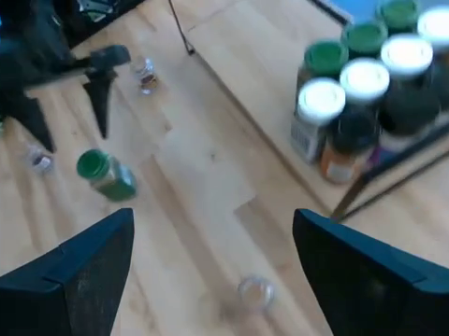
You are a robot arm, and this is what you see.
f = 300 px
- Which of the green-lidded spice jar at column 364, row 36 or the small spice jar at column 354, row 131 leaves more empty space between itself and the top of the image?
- the small spice jar
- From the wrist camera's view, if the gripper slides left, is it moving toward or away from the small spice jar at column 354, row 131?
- away from
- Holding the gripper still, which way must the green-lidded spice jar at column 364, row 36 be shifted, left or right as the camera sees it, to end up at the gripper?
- left
